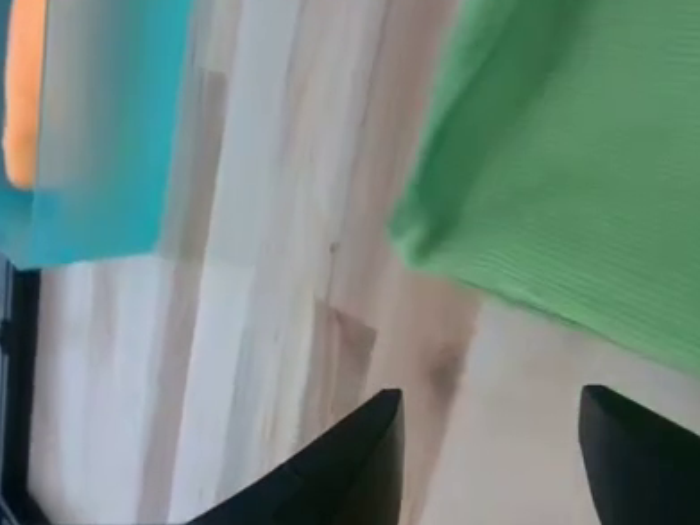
Which image direction, left or right, takes a centred tool toward the orange towel at [25, 20]? left
Would a gripper starting at the right edge of the image have more or less risk of hitting the orange towel at [25, 20] than one at the left edge? less
